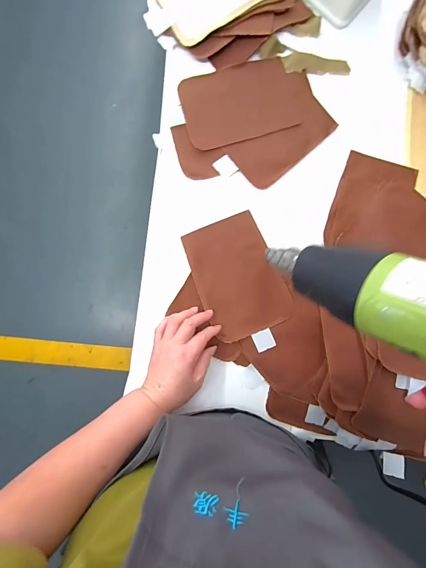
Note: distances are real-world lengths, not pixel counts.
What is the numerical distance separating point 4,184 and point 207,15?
1.549m

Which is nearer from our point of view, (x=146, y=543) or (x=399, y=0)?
(x=146, y=543)

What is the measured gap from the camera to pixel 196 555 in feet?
0.573

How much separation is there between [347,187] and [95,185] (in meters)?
1.762

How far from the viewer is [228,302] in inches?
19.37

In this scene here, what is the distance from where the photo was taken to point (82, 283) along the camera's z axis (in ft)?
6.418

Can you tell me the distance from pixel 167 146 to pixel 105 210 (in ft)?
5.442

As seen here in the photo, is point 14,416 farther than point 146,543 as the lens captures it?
Yes

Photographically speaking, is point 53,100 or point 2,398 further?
point 53,100

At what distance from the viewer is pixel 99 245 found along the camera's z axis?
6.489 feet

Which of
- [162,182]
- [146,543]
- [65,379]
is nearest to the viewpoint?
[146,543]

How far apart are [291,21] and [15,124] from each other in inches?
65.37

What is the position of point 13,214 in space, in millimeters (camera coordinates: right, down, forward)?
(-1093, -380, 1662)

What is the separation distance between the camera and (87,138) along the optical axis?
1.849 meters

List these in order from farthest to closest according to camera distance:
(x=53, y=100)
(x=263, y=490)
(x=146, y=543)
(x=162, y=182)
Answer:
(x=53, y=100), (x=162, y=182), (x=263, y=490), (x=146, y=543)

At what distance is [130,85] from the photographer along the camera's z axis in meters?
1.813

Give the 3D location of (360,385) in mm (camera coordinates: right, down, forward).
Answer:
(222, 153, 455)

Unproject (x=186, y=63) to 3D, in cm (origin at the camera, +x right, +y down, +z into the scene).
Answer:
(-4.6, -37.7, 51.7)

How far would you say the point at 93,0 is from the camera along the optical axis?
1.568 metres

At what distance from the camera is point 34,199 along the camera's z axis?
1745 millimetres

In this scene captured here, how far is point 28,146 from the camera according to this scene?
1670 millimetres

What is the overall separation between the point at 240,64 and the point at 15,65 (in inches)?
64.09

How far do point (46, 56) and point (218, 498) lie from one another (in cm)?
211.4
